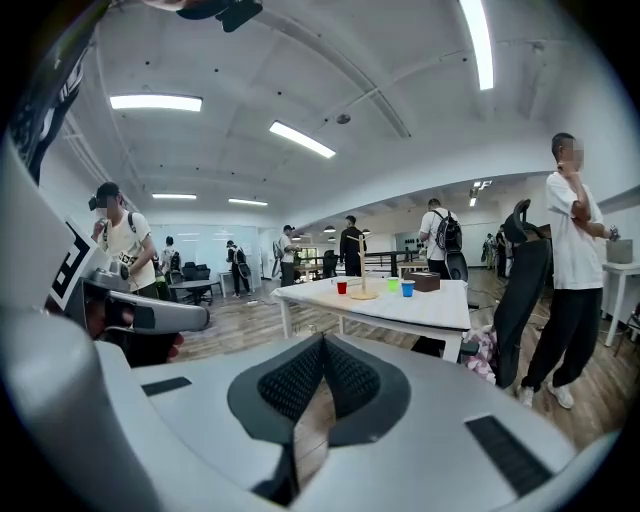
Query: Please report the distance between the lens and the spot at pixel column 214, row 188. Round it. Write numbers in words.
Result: four hundred forty-five centimetres
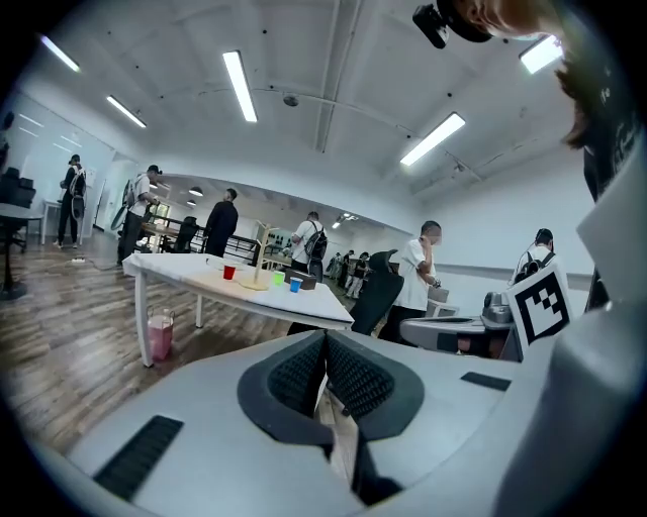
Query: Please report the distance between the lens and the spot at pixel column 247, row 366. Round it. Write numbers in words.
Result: six centimetres
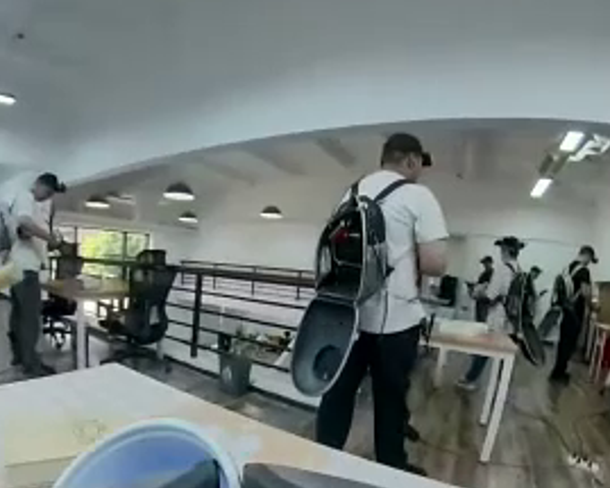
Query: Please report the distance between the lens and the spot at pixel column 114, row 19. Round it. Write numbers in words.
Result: three hundred twenty-two centimetres
